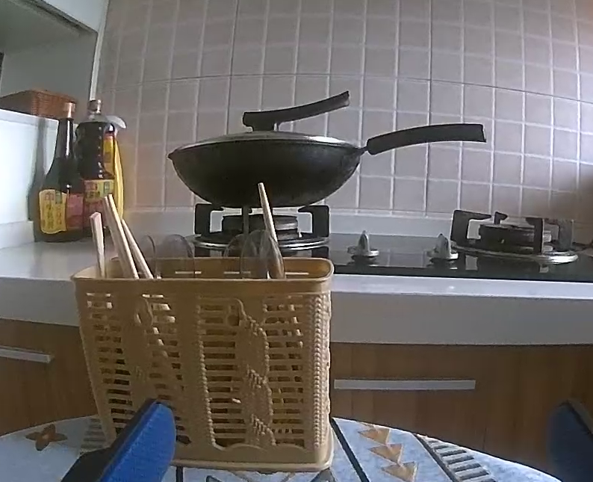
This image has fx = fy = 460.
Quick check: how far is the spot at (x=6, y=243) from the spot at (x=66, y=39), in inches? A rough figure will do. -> Approx. 23 inches
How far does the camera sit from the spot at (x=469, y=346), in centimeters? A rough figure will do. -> Approx. 42 centimeters
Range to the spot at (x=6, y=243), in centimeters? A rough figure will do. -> Approx. 73 centimeters
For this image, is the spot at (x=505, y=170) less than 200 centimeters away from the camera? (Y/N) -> Y
